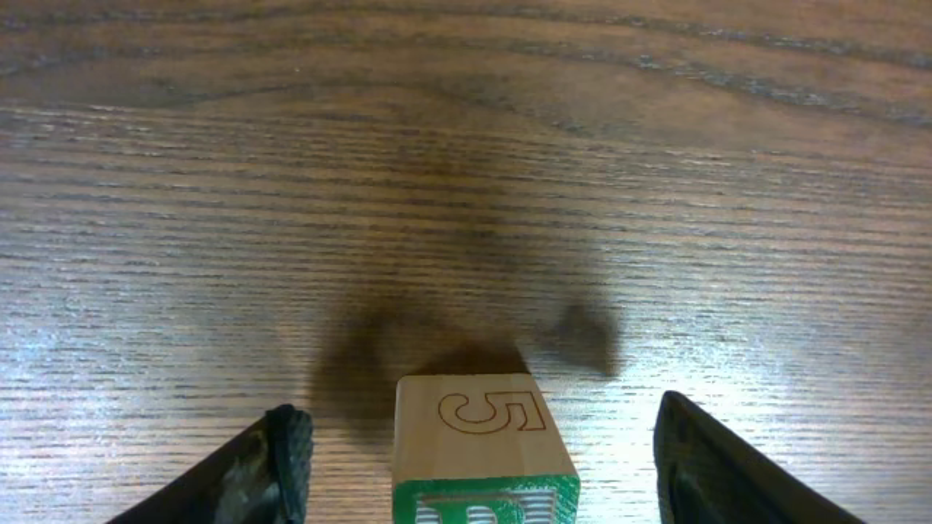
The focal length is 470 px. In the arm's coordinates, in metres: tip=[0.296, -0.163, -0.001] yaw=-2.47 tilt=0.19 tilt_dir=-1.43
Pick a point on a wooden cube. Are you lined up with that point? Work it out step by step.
Wooden cube: at (484, 466)
Where the gripper would land: (462, 429)
Error right in the image ≈ 0.001 m
Error up in the image ≈ 0.007 m (as if seen from straight overhead; perspective puts the point's pixel below the landing spot)
Image right, in the arm's axes = (cos(yaw), sin(yaw)) = (cos(-2.47), sin(-2.47)) = (-0.783, -0.622)
Image up, in the arm's axes = (-sin(yaw), cos(yaw)) = (0.622, -0.783)
Move = error right × image right + error up × image up = 0.001 × (-0.783, -0.622) + 0.007 × (0.622, -0.783) = (0.004, -0.006) m
Goal = tip + move = (0.296, -0.163) + (0.004, -0.006) = (0.300, -0.169) m
Length of the move = √(0.004² + (-0.006)²) = 0.007 m
Lined up (within 0.02 m)? 0.007 < 0.02, so yes
